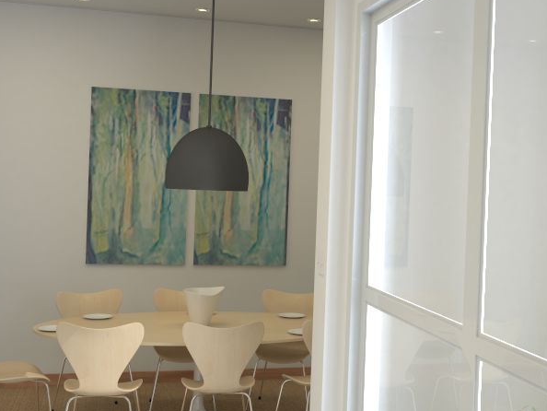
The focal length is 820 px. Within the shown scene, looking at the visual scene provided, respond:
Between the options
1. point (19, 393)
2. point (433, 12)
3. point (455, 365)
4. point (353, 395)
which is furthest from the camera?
point (19, 393)

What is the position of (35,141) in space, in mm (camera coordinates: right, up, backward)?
(-1977, 536, -6995)

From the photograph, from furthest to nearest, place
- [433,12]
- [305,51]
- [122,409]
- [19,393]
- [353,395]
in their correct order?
[305,51] → [19,393] → [122,409] → [353,395] → [433,12]

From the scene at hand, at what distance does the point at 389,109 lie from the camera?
383 cm

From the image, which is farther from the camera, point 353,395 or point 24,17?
point 24,17

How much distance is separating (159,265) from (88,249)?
0.61 m

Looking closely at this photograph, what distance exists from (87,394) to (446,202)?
9.49ft

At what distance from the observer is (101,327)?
229 inches

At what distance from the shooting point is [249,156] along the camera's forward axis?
732 centimetres

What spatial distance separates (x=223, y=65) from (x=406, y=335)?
14.0ft

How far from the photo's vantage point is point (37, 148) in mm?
7000

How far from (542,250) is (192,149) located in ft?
11.9

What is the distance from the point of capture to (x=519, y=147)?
255 cm

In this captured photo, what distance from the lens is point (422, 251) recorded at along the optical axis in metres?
3.36

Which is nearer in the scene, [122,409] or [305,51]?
[122,409]

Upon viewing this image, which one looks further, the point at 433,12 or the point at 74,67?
the point at 74,67

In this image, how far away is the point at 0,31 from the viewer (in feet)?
22.7

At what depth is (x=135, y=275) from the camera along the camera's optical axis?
719 cm

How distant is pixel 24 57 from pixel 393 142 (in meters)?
4.24

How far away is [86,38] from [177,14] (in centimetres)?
79

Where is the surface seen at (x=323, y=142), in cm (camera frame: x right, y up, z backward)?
(27, 34, -441)

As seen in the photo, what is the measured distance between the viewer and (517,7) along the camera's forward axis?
258 cm

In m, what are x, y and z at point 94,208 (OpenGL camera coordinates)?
(-1.51, -0.03, -7.08)
